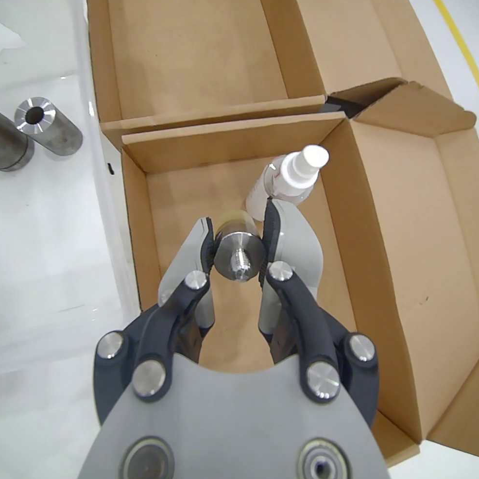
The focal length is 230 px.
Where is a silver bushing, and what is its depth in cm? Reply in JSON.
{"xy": [47, 127], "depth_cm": 20.1}
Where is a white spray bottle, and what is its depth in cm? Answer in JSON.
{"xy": [291, 175], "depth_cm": 15.1}
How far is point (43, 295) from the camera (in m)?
0.23
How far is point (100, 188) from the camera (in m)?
0.16
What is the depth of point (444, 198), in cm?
30.0
